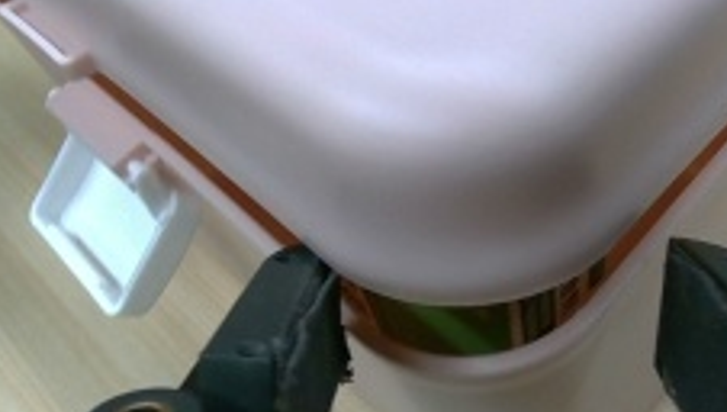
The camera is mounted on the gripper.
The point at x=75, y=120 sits 15 centimetres from the camera.
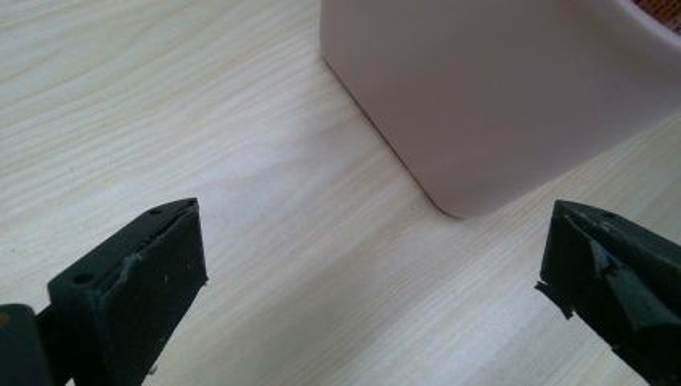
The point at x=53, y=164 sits 18 centimetres from the camera.
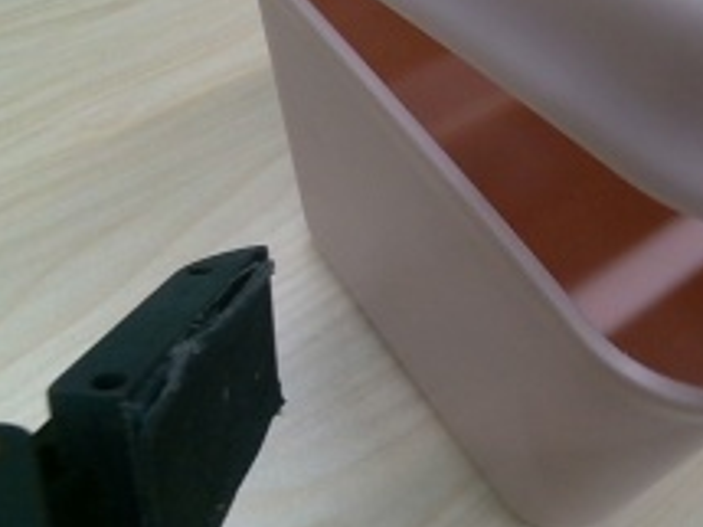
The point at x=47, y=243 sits 27 centimetres from the camera.
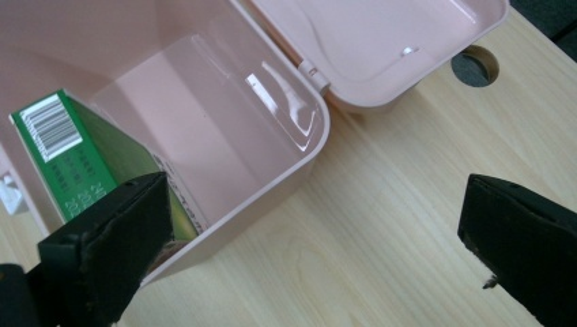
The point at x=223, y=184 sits 28 centimetres from the camera.
